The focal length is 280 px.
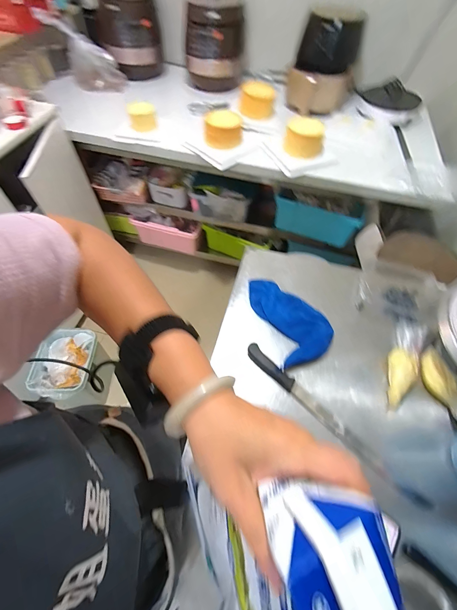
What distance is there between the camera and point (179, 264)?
5.758ft

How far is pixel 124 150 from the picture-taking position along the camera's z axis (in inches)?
46.26

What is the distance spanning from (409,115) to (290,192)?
2.095ft

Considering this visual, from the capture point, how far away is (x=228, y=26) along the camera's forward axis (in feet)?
3.99

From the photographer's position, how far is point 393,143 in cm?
113.7

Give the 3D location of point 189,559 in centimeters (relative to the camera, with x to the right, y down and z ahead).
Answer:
(-6.2, 40.8, 44.1)

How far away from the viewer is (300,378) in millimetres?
592

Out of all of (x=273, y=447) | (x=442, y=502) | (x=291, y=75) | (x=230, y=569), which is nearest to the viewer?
(x=273, y=447)

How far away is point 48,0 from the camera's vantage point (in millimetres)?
1189

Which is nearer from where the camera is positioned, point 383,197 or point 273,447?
point 273,447

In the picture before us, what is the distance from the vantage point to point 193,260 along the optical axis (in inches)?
67.63

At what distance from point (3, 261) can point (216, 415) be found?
17.9 centimetres

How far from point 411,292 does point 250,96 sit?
1.01 metres

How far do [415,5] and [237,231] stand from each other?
1241 mm

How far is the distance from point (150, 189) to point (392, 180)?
104.2cm

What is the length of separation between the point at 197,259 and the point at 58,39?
1.22m

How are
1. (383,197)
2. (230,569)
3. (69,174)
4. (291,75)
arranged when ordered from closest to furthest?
(230,569)
(383,197)
(291,75)
(69,174)

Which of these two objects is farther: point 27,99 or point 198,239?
point 198,239

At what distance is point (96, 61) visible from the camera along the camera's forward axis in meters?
1.38

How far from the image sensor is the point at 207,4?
115.8cm

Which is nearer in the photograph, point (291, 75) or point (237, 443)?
point (237, 443)

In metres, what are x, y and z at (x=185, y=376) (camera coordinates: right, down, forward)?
(-0.032, 0.052, 0.201)

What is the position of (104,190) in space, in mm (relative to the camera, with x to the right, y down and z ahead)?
(-628, -575, 1391)
